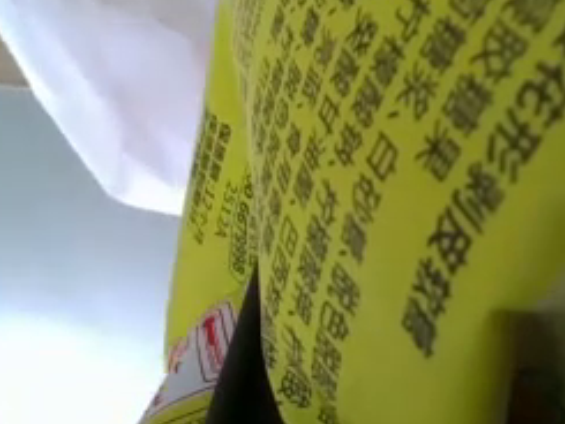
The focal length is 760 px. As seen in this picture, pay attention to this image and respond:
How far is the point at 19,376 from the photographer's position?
6.640 feet

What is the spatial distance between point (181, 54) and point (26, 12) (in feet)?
0.225

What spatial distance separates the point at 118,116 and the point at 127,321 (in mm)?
1486

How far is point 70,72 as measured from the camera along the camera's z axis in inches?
11.50

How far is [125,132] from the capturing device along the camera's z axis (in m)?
0.305

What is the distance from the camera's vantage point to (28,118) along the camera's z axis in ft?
5.045

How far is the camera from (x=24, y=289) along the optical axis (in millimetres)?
1833

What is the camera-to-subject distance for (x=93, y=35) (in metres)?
0.303

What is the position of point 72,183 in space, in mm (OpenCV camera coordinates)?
(-436, -59, 1587)

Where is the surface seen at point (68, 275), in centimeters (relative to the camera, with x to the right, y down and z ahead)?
(-49.3, 14.7, 174.1)

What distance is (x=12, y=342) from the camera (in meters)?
1.957

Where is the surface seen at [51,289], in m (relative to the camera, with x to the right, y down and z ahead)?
(-0.545, 0.184, 1.788)

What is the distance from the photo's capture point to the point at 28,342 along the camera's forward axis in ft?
6.328

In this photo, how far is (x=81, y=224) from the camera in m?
1.641
